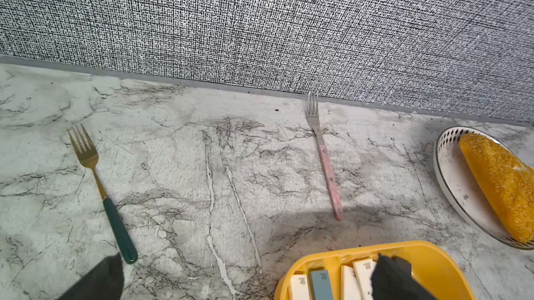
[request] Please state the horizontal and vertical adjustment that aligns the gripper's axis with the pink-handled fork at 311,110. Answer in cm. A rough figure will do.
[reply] right: 13 and down: 11
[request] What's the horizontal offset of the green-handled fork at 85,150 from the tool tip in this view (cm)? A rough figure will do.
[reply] left: 22
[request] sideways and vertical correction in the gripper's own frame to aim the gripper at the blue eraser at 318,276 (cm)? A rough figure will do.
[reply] right: 9 and down: 21
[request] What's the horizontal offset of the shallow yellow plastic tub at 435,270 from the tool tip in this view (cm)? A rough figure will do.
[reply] right: 25
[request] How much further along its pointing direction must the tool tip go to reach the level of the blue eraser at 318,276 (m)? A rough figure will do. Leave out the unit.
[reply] 0.14
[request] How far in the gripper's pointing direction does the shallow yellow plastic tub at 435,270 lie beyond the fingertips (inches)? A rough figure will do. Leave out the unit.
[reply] 6
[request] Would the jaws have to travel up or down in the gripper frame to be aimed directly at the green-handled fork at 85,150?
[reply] down
